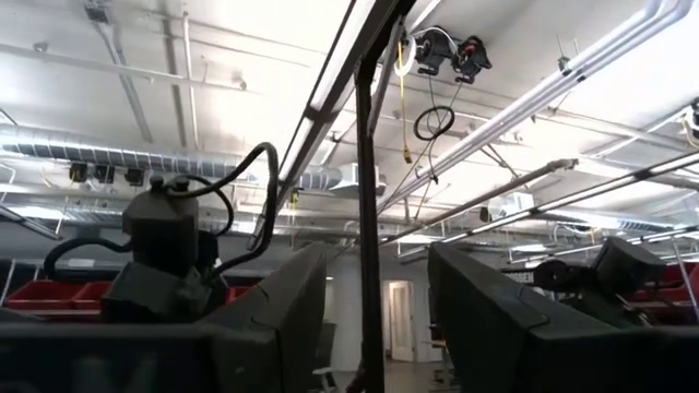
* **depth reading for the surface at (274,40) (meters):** 2.42
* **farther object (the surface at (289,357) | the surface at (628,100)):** surface at (628,100)
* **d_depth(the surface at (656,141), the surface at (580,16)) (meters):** 1.03
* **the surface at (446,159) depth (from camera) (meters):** 3.30
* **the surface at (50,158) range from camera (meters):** 3.43
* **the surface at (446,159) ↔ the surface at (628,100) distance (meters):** 1.53
